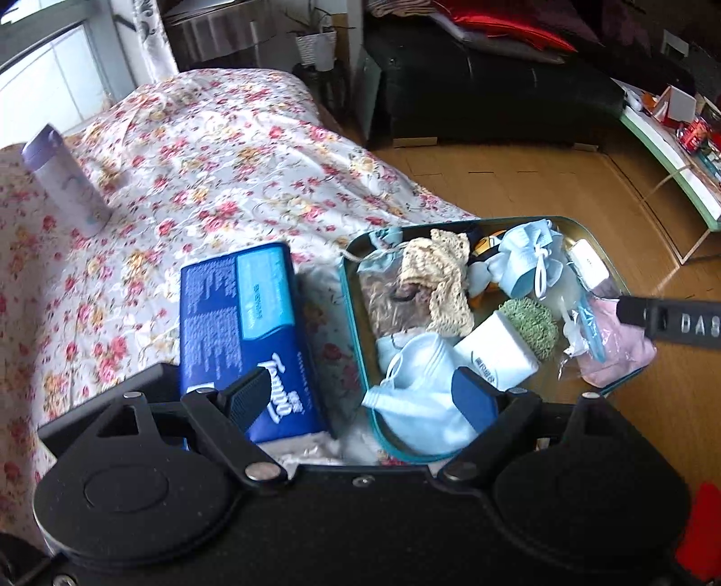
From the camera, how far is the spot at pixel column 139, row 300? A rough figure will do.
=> Approximately 316 mm.
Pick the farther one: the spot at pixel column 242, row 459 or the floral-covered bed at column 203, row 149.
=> The floral-covered bed at column 203, row 149.
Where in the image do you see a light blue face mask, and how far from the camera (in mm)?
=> column 419, row 401, 207 mm
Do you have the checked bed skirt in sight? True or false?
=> False.
